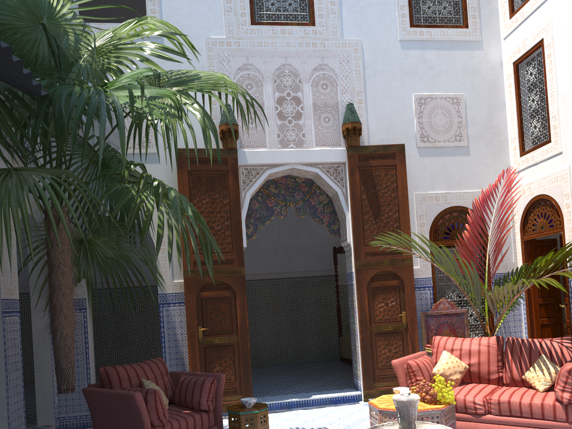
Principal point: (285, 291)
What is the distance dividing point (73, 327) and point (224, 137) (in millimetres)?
2314

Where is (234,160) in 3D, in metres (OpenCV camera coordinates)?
(-0.49, -1.25, 4.65)

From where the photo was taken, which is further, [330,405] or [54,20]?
[330,405]

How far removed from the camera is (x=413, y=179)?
16.3ft

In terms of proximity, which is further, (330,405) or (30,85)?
(330,405)

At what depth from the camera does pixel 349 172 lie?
15.8ft

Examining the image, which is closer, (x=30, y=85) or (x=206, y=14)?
(x=30, y=85)

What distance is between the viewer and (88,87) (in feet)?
8.60

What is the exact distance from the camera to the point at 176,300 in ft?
15.1

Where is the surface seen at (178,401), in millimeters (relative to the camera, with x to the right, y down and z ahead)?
(-782, 796, 3556)

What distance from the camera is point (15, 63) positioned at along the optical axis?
6.90ft

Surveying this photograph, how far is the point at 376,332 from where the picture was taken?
4793mm

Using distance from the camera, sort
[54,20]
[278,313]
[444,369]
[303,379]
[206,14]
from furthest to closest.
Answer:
[278,313] > [303,379] > [206,14] > [444,369] > [54,20]

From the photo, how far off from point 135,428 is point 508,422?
7.93 ft

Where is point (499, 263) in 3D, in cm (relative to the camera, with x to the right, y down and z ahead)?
(168, -22, 385)

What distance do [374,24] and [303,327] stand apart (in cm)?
422

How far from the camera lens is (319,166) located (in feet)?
15.9

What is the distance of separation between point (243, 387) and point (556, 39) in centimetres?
422

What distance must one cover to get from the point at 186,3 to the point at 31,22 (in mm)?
2221

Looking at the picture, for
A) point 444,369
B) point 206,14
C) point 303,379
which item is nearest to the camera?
point 444,369

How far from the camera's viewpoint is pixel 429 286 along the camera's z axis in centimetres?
496

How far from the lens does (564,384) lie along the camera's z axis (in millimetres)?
3027

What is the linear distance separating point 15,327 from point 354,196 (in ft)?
10.4
